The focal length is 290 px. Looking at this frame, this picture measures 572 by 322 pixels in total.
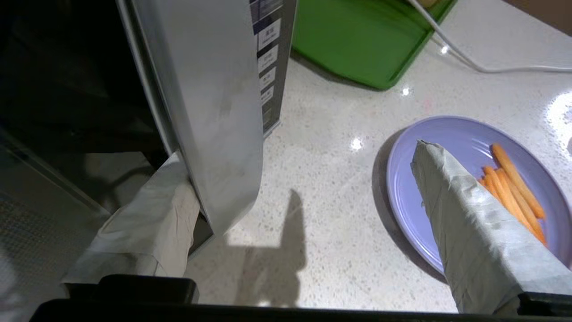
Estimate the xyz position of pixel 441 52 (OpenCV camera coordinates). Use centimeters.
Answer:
(24.7, -17.4, 45.5)

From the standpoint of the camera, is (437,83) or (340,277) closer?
(340,277)

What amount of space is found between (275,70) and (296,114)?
13.3 centimetres

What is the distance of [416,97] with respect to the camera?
0.397 m

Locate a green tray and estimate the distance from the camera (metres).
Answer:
(357, 40), 0.435 metres

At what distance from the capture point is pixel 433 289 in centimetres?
26.8

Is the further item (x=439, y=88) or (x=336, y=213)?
(x=439, y=88)

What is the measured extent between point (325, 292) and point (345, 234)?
0.059m

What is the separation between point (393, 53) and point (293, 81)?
6.61 inches

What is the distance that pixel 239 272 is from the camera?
0.846ft

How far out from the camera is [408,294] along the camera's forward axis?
263mm

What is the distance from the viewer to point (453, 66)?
17.41 inches

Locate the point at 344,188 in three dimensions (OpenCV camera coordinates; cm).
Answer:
(6.3, 2.8, 31.2)

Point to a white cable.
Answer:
(469, 62)

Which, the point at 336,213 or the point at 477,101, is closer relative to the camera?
the point at 336,213

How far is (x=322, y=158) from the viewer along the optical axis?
32.9 cm

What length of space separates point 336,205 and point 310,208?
0.028 m

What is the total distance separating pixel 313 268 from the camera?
0.267 meters

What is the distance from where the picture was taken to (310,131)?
0.346m
